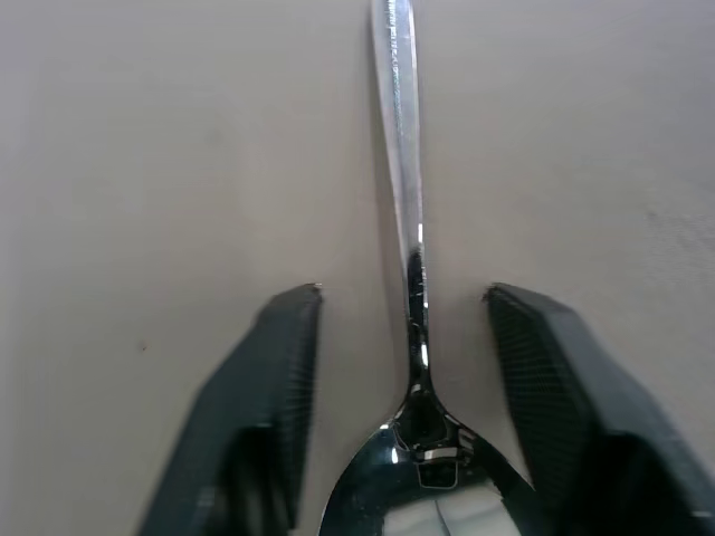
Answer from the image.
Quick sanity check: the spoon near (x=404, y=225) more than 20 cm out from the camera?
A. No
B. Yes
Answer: A
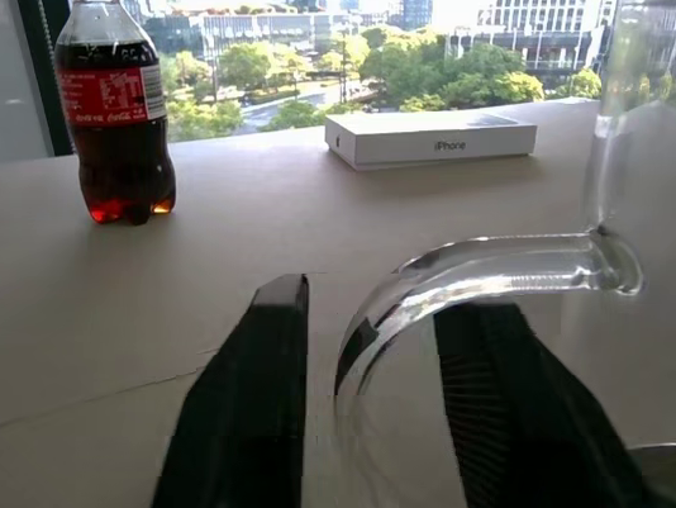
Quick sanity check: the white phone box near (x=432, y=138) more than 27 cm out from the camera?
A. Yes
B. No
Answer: A
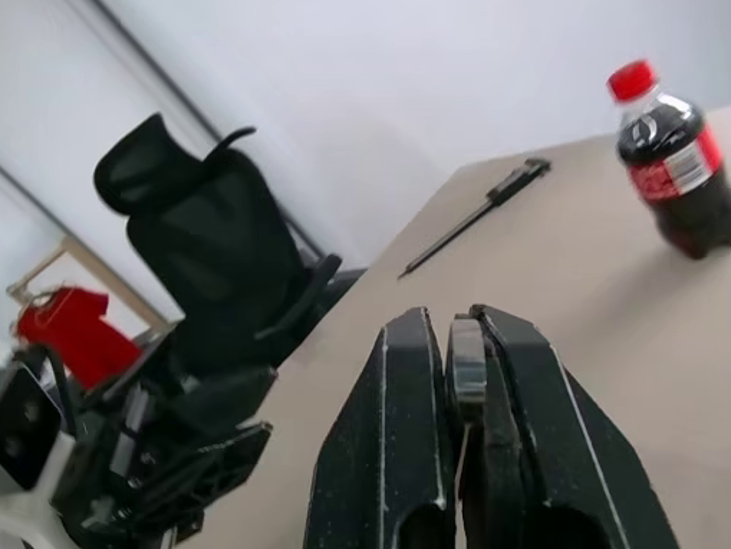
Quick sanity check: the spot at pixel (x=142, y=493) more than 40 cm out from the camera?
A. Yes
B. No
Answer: B
